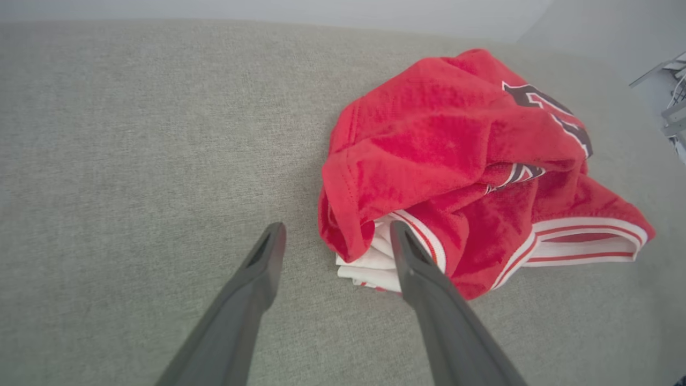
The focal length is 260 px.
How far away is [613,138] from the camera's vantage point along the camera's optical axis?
1.043 feet

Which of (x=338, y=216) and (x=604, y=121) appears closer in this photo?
(x=338, y=216)

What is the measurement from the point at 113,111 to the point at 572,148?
0.33 meters

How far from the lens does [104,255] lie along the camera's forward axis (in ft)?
0.52

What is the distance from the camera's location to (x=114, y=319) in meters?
0.15

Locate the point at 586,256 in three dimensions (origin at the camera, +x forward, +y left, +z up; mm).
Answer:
(208, -203, -59)

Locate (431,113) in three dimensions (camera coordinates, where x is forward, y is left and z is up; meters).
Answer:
(0.180, -0.062, 0.049)

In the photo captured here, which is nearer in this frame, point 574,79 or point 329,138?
point 329,138

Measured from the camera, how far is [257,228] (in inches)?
7.18

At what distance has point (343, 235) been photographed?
0.16m

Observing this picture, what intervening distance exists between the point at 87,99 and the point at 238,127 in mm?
123

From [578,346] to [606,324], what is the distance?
0.140ft

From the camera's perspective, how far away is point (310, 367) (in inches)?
6.25

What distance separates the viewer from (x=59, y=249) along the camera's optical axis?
15.4 centimetres

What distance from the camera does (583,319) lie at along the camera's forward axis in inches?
8.52

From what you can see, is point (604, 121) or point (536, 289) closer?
point (536, 289)

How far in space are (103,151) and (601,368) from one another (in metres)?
0.43

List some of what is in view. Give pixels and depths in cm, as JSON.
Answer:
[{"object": "garment", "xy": [455, 155], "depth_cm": 16.8}]
